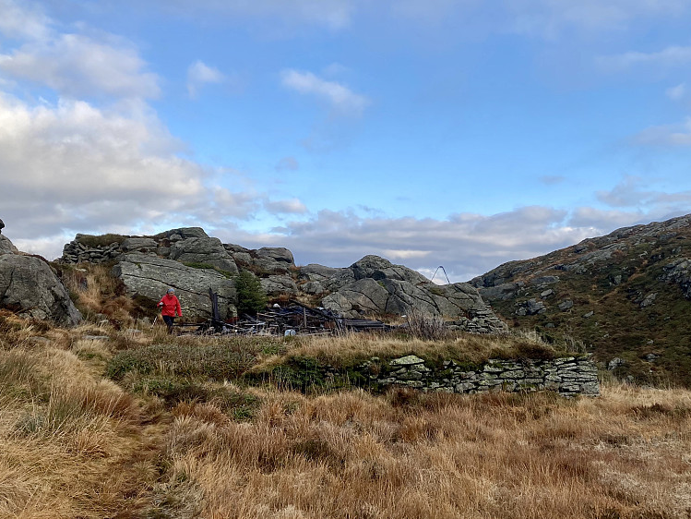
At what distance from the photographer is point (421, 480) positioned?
5184mm

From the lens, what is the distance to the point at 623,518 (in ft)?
13.8

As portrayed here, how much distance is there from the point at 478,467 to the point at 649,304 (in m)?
66.2

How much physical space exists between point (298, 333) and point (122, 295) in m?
10.3

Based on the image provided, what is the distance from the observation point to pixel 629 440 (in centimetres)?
764

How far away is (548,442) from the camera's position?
748 centimetres

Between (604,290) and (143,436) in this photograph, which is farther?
(604,290)

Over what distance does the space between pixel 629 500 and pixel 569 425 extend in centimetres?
427

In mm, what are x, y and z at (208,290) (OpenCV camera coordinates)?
(-7742, 1790, 24375)

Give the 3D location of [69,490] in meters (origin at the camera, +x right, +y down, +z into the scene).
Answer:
(-2.63, 2.23, 4.25)

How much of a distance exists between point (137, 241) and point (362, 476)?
112 ft

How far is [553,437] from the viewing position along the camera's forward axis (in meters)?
7.99

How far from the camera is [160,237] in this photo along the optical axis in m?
38.9

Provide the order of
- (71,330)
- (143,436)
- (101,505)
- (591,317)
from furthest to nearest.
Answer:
1. (591,317)
2. (71,330)
3. (143,436)
4. (101,505)

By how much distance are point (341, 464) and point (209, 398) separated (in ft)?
12.6

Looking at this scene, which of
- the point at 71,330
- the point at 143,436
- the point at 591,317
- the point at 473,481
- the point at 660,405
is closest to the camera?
the point at 473,481

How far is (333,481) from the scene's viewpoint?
5.23 m

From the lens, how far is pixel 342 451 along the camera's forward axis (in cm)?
638

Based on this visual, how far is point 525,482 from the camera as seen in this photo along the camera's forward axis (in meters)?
5.22

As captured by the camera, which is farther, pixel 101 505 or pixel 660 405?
pixel 660 405

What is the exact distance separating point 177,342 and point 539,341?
12779 millimetres

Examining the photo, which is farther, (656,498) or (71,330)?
(71,330)

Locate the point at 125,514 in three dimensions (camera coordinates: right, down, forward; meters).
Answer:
(-2.05, 2.40, 4.08)
